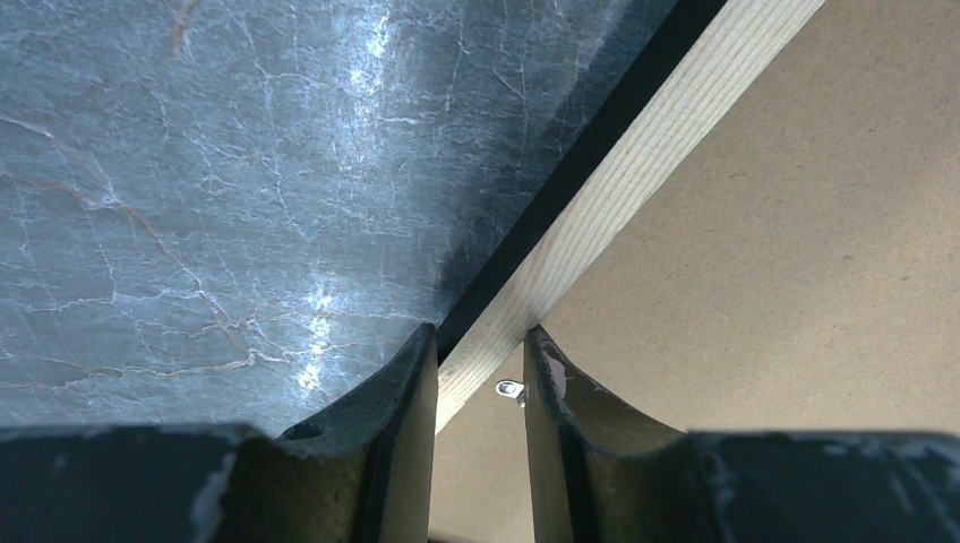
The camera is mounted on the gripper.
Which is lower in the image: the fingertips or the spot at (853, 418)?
the spot at (853, 418)

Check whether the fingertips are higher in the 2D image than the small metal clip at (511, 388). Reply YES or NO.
YES

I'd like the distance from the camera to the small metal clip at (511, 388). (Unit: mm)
176 mm

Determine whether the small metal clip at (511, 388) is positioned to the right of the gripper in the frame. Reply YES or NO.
YES

